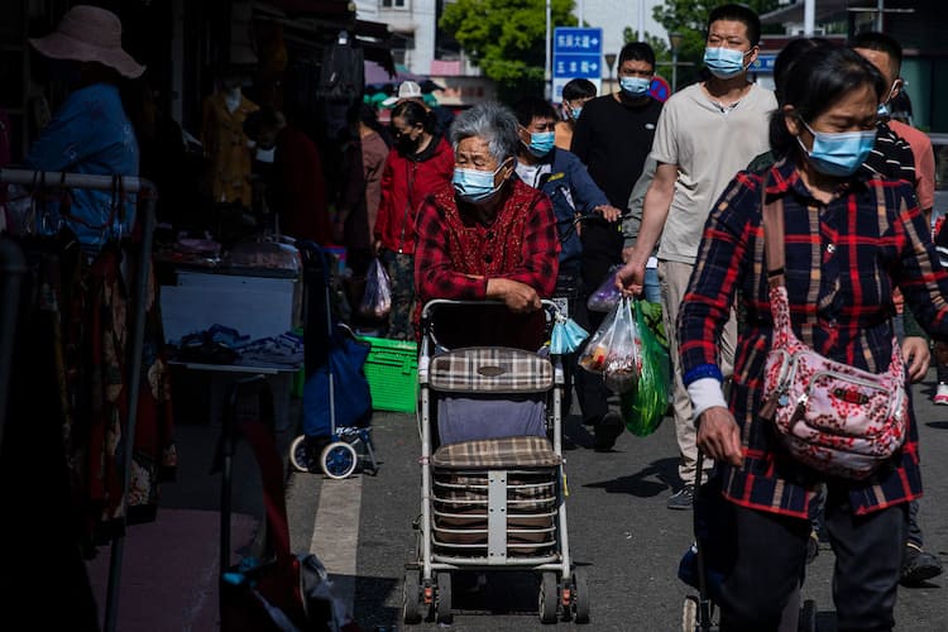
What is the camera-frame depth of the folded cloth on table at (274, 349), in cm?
920.3
